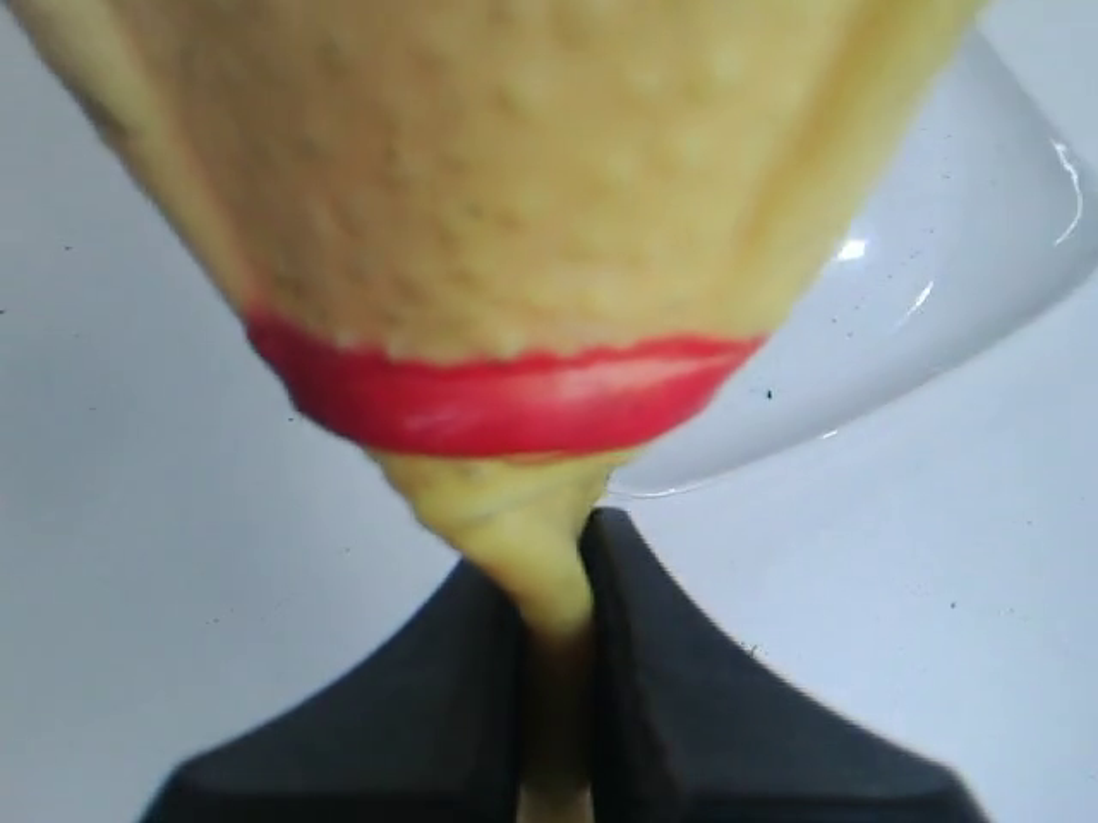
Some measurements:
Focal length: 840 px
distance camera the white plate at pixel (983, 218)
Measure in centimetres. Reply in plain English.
Around 34.0 centimeters.
